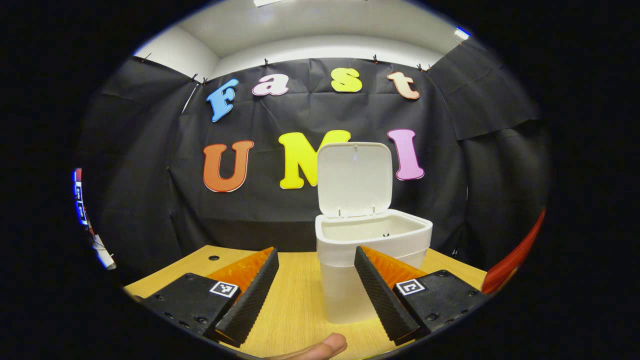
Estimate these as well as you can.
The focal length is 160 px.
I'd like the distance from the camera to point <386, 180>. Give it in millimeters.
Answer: The depth is 343 millimeters.
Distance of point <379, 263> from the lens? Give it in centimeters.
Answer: It's about 11.0 centimeters away.
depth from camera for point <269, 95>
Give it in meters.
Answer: It's 0.709 meters away.
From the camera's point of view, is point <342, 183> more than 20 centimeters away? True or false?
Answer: True.
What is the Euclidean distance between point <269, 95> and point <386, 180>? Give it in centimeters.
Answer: Around 77.2 centimeters, point to point.
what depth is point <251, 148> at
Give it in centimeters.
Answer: About 67.7 centimeters.
